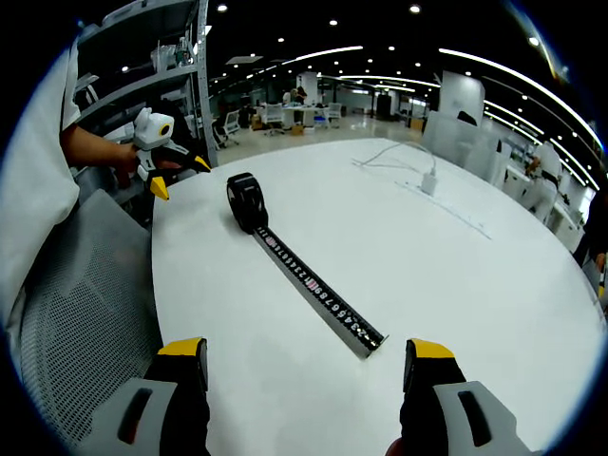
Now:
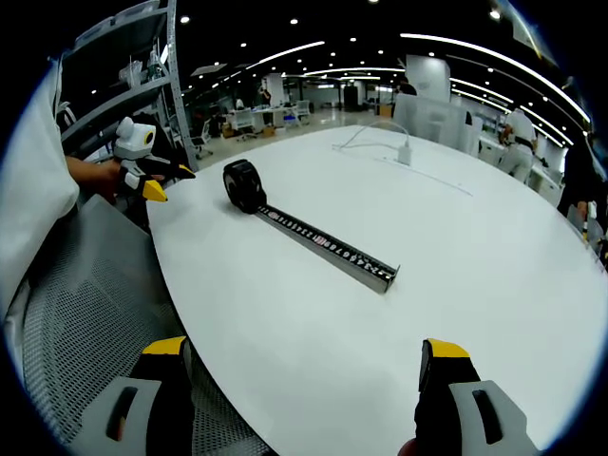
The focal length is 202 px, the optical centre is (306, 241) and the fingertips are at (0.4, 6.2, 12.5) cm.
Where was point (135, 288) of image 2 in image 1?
[126, 290]
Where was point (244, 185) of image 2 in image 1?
[244, 204]
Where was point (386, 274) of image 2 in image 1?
[371, 341]
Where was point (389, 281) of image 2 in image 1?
[373, 349]
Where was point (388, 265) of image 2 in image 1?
[376, 330]
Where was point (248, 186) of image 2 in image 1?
[248, 205]
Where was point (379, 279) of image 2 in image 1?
[363, 345]
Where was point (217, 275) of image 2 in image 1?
[202, 298]
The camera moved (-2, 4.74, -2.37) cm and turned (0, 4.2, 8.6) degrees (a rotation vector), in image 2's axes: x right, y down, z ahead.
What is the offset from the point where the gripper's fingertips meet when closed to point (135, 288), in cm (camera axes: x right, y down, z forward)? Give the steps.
Match in image 1: (126, 290)
Lens distortion: too large to triangulate
Depth ≈ 19.4 cm
Right of the camera ≈ -23.0 cm
Down from the camera ≈ 6.3 cm
Offset = (right, down, depth) − fingertips = (-23.0, 6.3, 19.4) − (0.4, 6.2, 12.5) = (-23.4, 0.1, 6.9) cm
Between the fingers? no
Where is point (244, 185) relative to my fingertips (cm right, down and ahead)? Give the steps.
Match in image 1: (244, 204)
Lens distortion: small
Corrected for the turn = (244, 204) rotated by (0, -4.2, -8.6) degrees = (222, 214)
Disparity in y = 214 − 185 = 29 px
Pixels from centre = 214 − 241 = -27 px
Depth = (focal length × move down − pixels from centre × move ahead) ÷ disparity = (202 × 4.74 − (-27) × (-2.37)) ÷ 29 = (957.48 − 63.99) ÷ 29 = 893.49 ÷ 29 = 30.8 cm
Right of the camera ≈ -10.0 cm
Down from the camera ≈ -9.0 cm
Offset = (right, down, depth) − fingertips = (-10.0, -9.0, 30.8) − (0.4, 6.2, 12.5) = (-10.4, -15.2, 18.3) cm
Between the fingers? no
